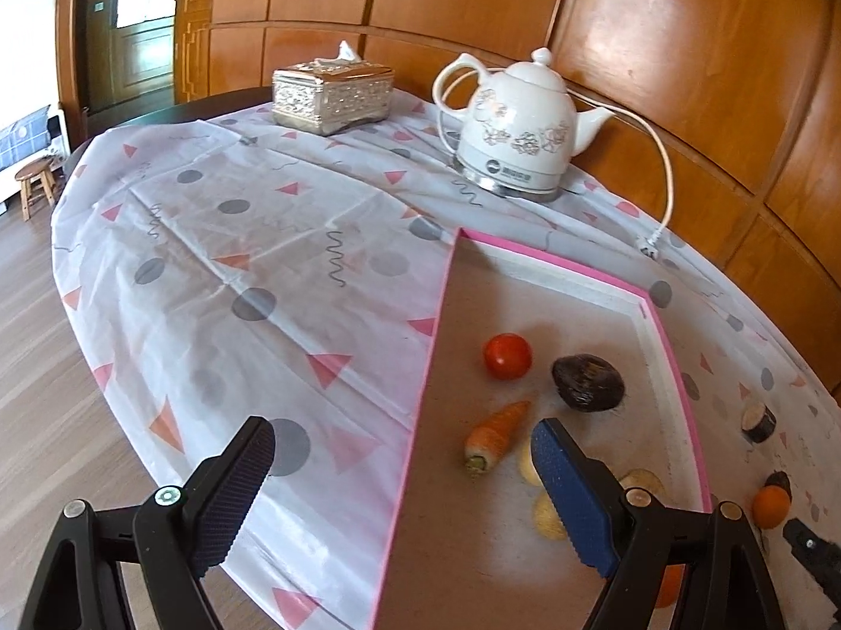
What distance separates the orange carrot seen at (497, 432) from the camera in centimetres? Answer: 16.8 centimetres
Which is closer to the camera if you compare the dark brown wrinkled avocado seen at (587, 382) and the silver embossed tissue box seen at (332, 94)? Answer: the dark brown wrinkled avocado
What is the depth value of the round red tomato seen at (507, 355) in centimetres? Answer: 20.4 centimetres
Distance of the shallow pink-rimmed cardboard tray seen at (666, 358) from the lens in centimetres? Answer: 22.6 centimetres
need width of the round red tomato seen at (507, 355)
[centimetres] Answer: 3.0 centimetres
